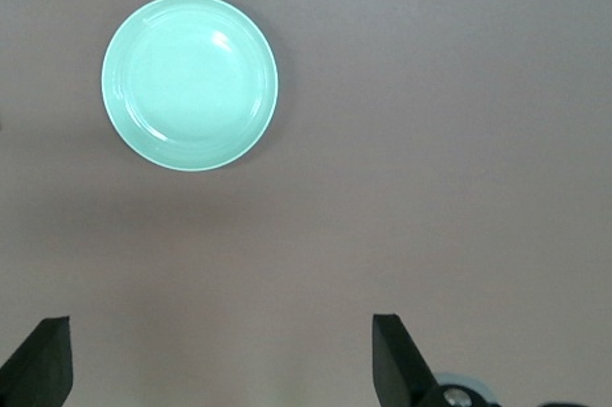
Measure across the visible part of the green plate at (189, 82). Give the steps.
Physical span ~ 19.7 cm
Edge pixels: (102, 83), (276, 83)
Span in pixels = 276 - 102 = 174 px
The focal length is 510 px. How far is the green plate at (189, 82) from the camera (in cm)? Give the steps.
Depth = focal length * physical span / span in pixels = 510 * 19.7 / 174 = 57.7 cm
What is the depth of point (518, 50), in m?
0.584
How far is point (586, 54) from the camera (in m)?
0.583
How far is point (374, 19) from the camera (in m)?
0.581
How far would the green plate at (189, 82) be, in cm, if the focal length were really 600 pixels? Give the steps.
Depth = focal length * physical span / span in pixels = 600 * 19.7 / 174 = 67.9 cm
